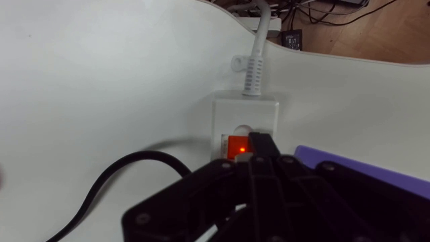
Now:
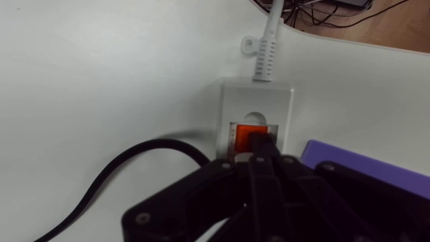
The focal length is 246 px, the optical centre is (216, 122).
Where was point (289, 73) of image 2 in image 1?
[277, 86]
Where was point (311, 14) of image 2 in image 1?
[308, 14]
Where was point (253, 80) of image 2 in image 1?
[243, 94]
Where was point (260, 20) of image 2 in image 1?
[248, 39]
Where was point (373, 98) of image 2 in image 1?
[355, 106]
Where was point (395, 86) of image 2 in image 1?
[375, 94]
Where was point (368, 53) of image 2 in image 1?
[349, 65]
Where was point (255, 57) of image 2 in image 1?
[244, 73]
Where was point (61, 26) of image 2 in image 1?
[68, 49]
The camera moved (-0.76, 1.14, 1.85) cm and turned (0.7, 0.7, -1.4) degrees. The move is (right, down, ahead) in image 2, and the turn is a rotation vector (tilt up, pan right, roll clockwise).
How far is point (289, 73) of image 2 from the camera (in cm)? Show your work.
Same point in image 1: (277, 86)
Lens distortion: small
Without the rotation = (277, 86) rotated by (-0.7, -0.7, 1.4) degrees = (275, 91)
Shift in y = 91 - 73 = 18 px
Pixels from centre = 91 - 122 = -31 px
Depth = (focal length × move down - pixels from centre × move ahead) / shift = (246 × 1.14 - (-31) × 1.85) / 18 = (280.44 - (-57.35)) / 18 = 337.79 / 18 = 18.8 cm
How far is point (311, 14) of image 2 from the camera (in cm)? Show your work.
Same point in image 1: (308, 14)
Lens distortion: small
Without the rotation = (308, 14) rotated by (-0.7, -0.7, 1.4) degrees = (307, 20)
Shift in y = 20 - 14 = 6 px, too small to triangulate
Estimated depth ≈ 86.8 cm
